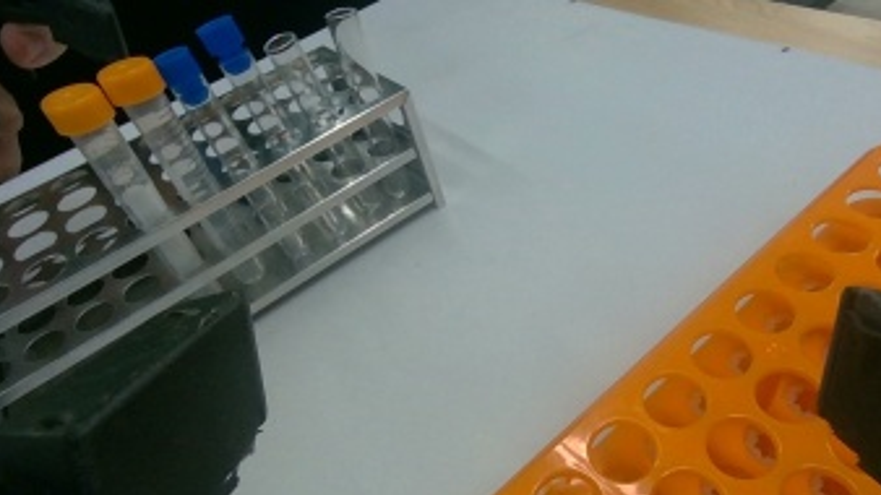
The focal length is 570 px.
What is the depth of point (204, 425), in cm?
6.7
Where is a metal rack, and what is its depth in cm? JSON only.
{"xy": [61, 280], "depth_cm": 23.0}
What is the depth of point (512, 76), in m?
0.42
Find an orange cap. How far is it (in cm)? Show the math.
Location: (76, 108)
Opposite edges: (54, 121), (103, 96)
Size in the image = √((103 - 54)² + (121 - 96)²) = 55 px
Real size ≈ 1.9 cm
Distance from the camera = focal length × real size / size in the image = 570 × 1.9 / 55 = 19.7 cm
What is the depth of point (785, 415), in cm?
16.0
